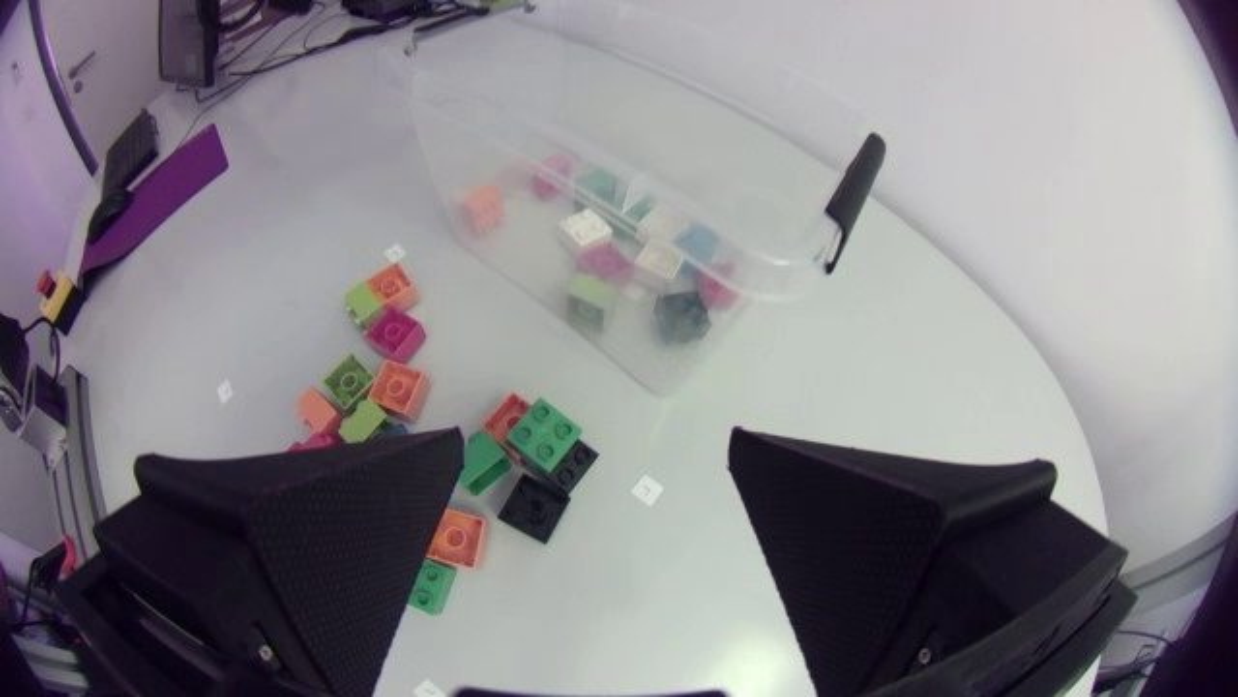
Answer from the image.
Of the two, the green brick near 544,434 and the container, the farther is the container.
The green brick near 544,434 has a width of 3.0cm.
